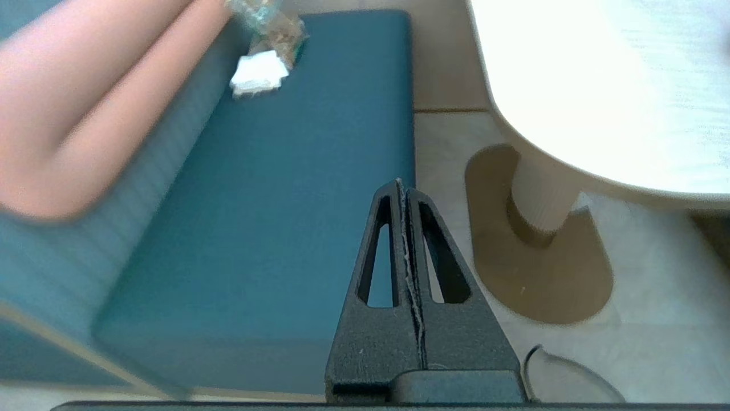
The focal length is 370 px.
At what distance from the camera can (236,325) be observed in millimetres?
593

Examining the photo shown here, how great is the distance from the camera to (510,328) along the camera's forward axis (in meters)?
1.003

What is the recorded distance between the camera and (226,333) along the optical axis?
594mm

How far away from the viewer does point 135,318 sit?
2.046ft
